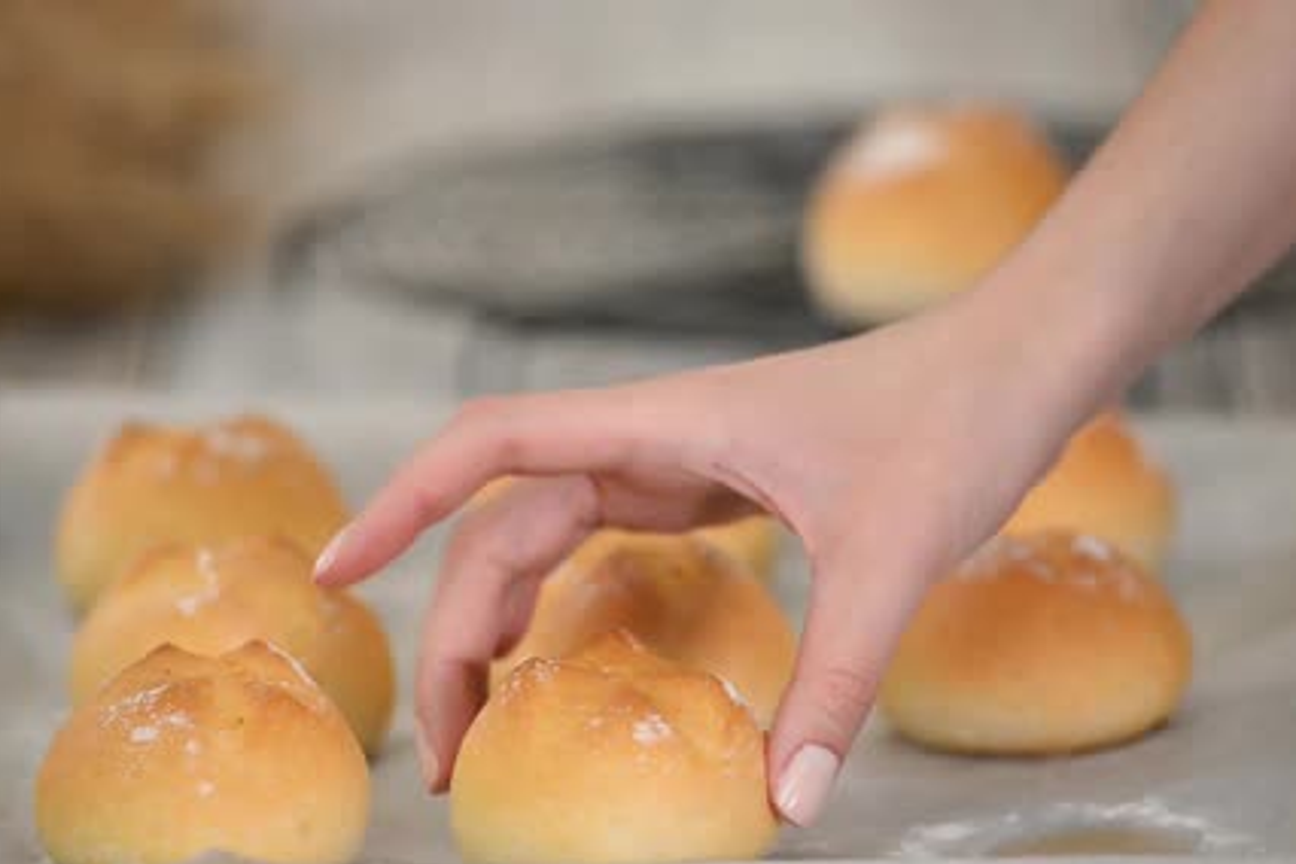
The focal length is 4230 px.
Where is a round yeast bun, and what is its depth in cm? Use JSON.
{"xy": [202, 768], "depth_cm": 87.1}
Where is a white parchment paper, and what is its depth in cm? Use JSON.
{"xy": [898, 816], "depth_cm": 92.8}
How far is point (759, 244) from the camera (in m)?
1.318
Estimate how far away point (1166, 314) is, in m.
0.885
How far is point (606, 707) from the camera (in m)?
0.879
